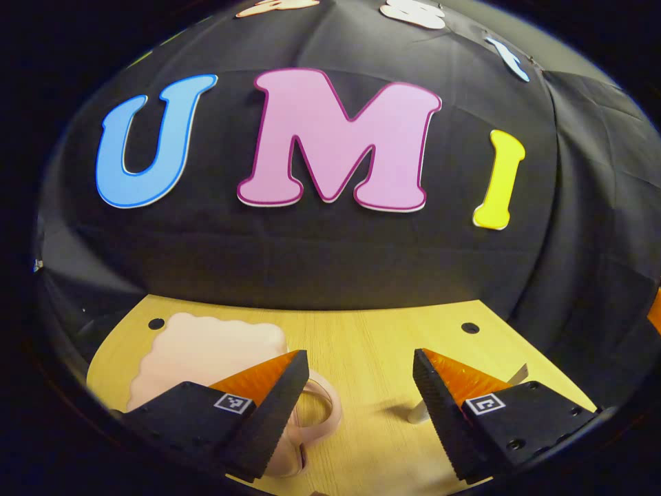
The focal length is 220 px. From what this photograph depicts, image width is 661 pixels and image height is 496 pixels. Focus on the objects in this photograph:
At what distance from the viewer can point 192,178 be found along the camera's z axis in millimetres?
327

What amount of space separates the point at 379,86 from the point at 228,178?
0.318m

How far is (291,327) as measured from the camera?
18.37 inches

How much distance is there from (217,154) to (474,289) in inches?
28.72

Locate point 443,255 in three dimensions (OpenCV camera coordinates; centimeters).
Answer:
(26.2, 1.9, 47.4)

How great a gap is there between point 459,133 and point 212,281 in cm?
64.1

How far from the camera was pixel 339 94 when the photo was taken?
289 millimetres

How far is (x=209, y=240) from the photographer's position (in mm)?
397

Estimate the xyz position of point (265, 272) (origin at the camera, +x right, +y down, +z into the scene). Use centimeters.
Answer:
(-13.9, 5.7, 45.6)

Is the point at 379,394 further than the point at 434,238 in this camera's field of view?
No

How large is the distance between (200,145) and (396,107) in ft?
1.162

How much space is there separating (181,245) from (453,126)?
61.9 cm

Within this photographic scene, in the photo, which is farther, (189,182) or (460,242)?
(460,242)

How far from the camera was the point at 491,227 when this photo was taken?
0.449 metres

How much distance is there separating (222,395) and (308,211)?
35.4cm

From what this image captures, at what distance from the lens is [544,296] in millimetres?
488

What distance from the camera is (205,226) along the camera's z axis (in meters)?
0.379

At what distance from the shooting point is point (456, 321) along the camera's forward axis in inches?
19.26

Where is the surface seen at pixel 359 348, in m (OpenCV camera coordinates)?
(0.051, 0.232, 0.412)

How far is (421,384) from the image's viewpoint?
0.336 ft

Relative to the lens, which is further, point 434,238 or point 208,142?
point 434,238
